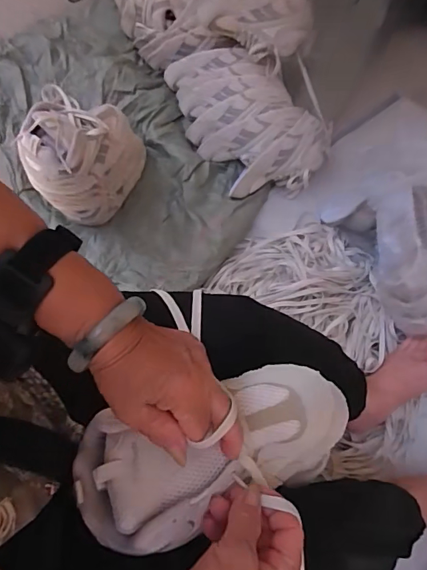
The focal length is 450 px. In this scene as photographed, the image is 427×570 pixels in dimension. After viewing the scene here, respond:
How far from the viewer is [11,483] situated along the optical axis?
286 millimetres

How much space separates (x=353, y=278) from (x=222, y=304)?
14.81 inches

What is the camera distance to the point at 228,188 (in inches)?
35.41

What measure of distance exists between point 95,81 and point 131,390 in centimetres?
85.3

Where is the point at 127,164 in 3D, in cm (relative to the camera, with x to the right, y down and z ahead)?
(-16.9, -23.6, 88.2)

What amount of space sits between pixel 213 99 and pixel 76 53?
0.35m

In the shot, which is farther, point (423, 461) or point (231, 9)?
point (231, 9)

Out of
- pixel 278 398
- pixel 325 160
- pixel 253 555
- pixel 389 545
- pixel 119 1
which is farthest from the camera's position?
pixel 119 1

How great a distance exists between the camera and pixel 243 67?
2.766ft

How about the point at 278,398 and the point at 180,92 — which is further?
the point at 180,92

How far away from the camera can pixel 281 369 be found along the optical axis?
389 millimetres

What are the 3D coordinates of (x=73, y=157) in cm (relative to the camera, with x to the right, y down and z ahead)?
(-22.2, -20.3, 71.3)

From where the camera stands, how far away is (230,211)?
86.6 centimetres

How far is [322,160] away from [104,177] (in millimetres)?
405

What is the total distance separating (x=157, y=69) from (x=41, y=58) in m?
0.25

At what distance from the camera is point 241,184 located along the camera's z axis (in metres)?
0.86

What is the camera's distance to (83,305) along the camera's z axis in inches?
11.50

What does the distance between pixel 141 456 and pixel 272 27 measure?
76.1cm

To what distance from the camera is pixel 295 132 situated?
80.3 cm

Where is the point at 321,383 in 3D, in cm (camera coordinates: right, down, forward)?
(9.1, 8.3, 37.7)

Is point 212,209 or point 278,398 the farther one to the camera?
point 212,209

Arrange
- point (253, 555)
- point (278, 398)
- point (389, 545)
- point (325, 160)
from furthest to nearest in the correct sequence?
point (325, 160) > point (389, 545) > point (278, 398) > point (253, 555)

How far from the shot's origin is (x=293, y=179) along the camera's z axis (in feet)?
2.78
